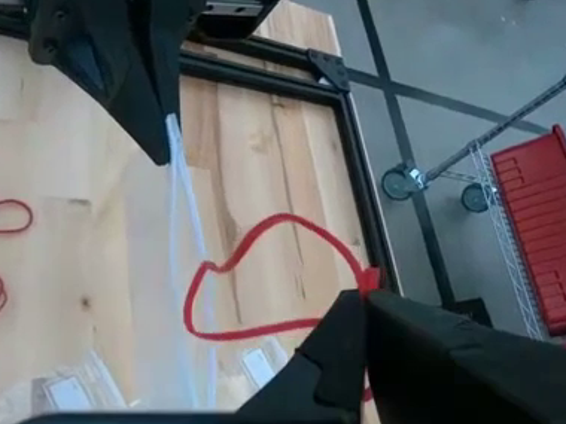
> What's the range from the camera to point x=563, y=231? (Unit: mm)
1251 mm.
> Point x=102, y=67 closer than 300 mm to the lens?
yes
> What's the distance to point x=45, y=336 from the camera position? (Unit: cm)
That's 39.1 cm.
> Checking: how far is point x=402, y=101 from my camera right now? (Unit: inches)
Roughly 80.8 in.
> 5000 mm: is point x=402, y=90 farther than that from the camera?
no
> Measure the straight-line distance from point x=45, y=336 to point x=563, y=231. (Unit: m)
Somewhere around 1.279 m.
